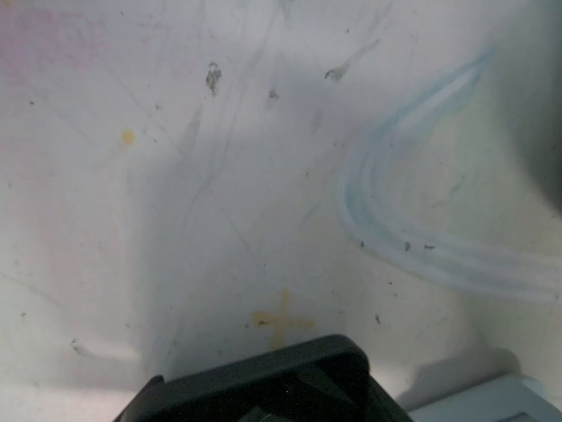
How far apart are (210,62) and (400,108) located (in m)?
0.068

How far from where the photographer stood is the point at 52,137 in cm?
8.1

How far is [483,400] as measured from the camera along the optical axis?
10.4cm

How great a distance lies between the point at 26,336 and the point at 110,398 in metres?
0.037

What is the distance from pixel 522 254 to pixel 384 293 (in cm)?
6.0

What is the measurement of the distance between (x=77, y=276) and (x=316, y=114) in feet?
0.326

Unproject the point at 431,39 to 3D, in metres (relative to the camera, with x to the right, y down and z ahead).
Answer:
(0.052, -0.055, 0.102)

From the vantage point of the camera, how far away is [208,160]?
3.55 inches

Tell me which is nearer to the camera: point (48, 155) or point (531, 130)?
point (48, 155)

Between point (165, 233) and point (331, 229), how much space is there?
6.1 centimetres

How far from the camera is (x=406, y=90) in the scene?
0.333 ft

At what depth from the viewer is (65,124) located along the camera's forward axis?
0.082 meters

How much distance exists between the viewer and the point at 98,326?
0.284ft

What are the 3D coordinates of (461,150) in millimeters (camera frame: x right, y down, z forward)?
(67, -20, 107)

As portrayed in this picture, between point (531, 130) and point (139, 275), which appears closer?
point (139, 275)

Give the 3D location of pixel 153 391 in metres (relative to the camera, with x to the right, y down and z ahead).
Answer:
(-0.042, 0.055, 0.077)

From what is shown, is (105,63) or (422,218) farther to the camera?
(422,218)

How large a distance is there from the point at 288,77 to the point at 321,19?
0.067ft

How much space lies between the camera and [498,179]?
0.110 meters

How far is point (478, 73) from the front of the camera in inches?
4.16

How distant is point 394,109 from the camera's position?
10.1 centimetres
